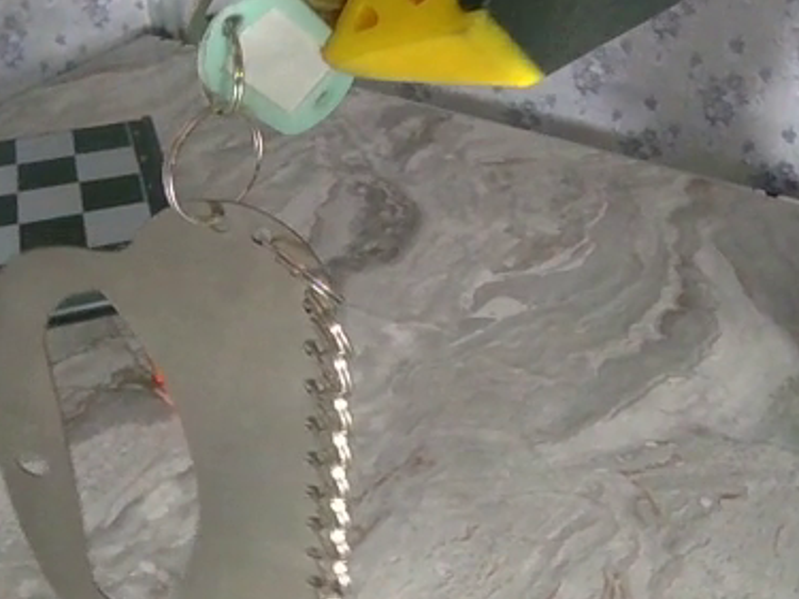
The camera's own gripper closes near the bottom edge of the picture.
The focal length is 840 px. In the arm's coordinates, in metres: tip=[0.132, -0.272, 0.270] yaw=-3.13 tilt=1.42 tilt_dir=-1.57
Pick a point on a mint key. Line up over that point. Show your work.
Mint key: pixel (271, 60)
Going straight down, the gripper lands: below the image
Gap right in the image ≈ -0.021 m
Gap up in the image ≈ 0.081 m
Image right, in the arm's axes = (cos(yaw), sin(yaw)) = (cos(-3.13), sin(-3.13)) = (-1.000, -0.012)
Image up, in the arm's axes = (-sin(yaw), cos(yaw)) = (0.012, -1.000)
Move = gap right × image right + gap up × image up = -0.021 × (-1.000, -0.012) + 0.081 × (0.012, -1.000) = (0.022, -0.081) m
New position = tip + move = (0.132, -0.272) + (0.022, -0.081) = (0.154, -0.353) m
Distance to move = √(0.022² + (-0.081)²) = 0.084 m
Lined up before moving (within 0.02 m)? 0.084 ≥ 0.02, so no
